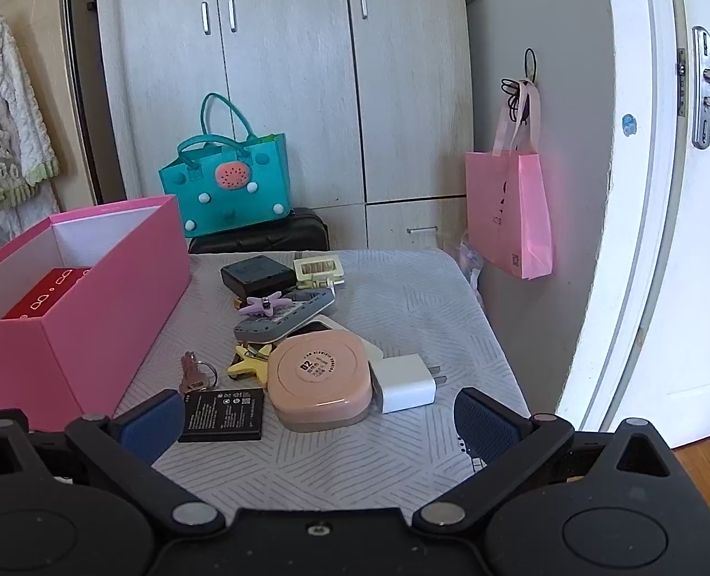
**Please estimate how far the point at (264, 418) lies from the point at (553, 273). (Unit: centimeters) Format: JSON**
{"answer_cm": 77.0}

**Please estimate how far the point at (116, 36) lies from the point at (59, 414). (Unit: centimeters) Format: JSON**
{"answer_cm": 113.1}

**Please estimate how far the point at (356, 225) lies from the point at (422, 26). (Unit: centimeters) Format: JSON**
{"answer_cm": 65.4}

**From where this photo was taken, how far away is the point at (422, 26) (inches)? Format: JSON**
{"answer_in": 41.0}

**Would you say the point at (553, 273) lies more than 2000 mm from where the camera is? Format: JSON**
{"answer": false}

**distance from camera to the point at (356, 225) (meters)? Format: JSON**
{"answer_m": 1.287}

